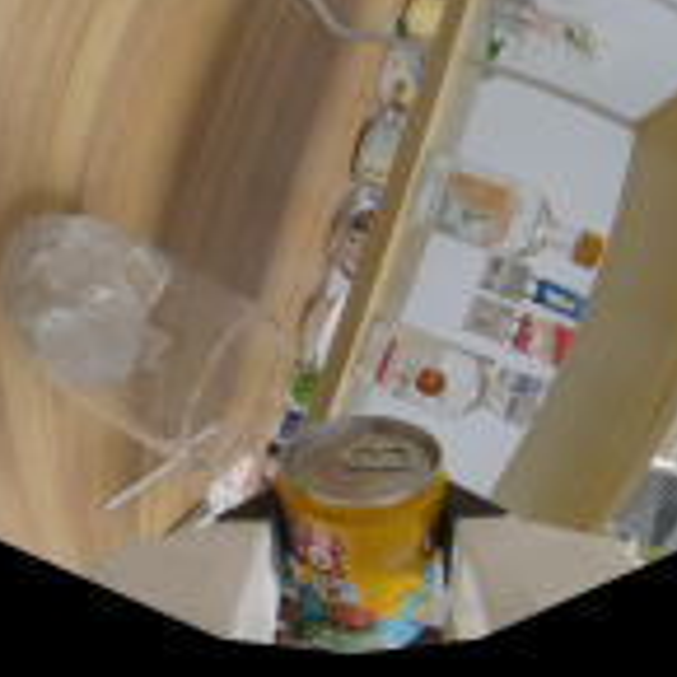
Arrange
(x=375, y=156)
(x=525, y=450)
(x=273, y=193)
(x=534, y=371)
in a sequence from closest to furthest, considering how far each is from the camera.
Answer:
(x=525, y=450)
(x=273, y=193)
(x=375, y=156)
(x=534, y=371)

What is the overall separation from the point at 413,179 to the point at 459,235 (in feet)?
0.118

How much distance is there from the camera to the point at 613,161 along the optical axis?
153.1cm

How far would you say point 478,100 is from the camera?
1.655 m

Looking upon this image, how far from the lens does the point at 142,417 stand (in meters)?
0.119

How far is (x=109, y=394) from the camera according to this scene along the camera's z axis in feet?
0.395

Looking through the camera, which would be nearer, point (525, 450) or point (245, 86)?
point (245, 86)

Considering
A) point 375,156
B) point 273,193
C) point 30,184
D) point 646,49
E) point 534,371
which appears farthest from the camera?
point 534,371

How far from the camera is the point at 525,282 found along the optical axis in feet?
5.964

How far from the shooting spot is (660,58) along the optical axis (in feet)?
2.636

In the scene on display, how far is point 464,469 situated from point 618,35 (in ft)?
7.260

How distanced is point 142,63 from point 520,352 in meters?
2.033

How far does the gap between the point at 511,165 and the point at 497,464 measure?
1582mm

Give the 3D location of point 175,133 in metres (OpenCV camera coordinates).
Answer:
(-0.106, -0.127, 0.221)

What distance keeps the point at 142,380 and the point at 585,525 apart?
0.230 metres

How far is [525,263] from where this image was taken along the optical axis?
1796 mm

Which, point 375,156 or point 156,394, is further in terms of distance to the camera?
point 375,156

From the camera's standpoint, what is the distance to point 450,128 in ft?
0.722

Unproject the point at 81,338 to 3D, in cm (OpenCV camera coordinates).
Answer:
(-8.7, 0.3, 11.8)

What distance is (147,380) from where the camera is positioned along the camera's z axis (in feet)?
0.378

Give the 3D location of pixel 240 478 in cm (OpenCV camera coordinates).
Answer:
(-17.0, 24.8, 67.0)

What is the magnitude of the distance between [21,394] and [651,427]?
1.124ft

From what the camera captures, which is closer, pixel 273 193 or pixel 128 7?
pixel 128 7
